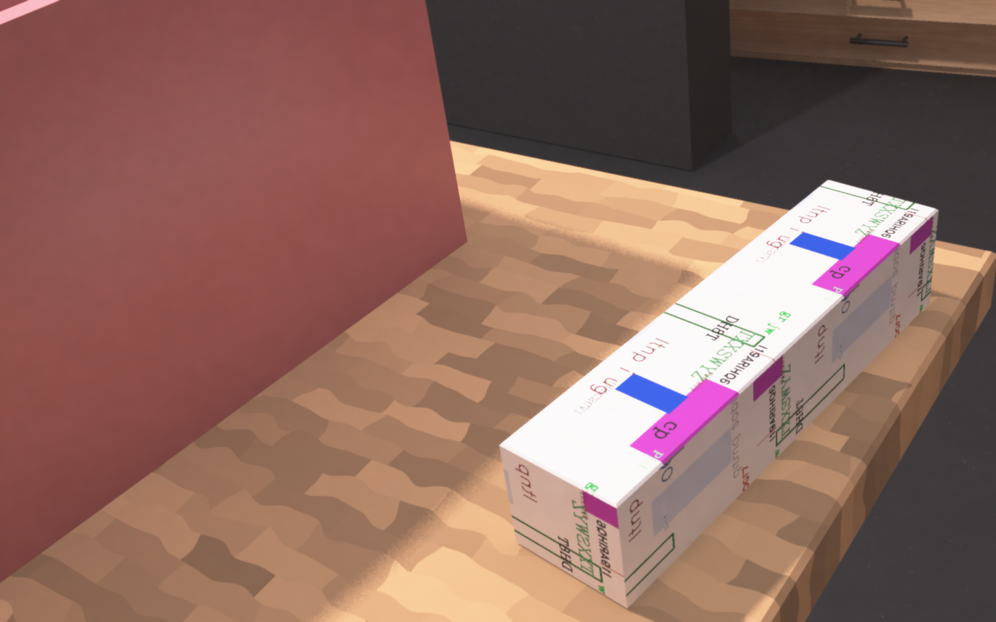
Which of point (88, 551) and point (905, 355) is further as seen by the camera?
point (905, 355)

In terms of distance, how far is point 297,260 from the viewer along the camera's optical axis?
0.451 metres

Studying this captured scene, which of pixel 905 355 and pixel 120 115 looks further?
pixel 905 355

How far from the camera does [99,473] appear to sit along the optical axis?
1.331 feet

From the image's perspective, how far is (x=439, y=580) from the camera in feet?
1.185

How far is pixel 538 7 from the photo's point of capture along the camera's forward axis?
6.442 feet

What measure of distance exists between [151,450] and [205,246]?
7.8 centimetres

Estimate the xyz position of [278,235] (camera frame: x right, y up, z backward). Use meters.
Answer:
(-0.084, 0.029, -0.439)

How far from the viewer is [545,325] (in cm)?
46.7

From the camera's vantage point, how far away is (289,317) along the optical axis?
0.456m

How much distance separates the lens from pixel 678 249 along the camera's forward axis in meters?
0.500

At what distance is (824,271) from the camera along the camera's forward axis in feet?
1.300

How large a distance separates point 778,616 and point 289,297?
223mm

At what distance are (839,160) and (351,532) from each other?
169.6 cm

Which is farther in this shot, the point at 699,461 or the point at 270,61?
the point at 270,61

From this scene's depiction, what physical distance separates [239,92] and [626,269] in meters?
0.181

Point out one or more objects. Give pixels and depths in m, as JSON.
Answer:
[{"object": "box", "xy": [716, 388], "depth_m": 0.353}]

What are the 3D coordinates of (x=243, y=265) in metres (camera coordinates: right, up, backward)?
(-0.096, 0.017, -0.430)
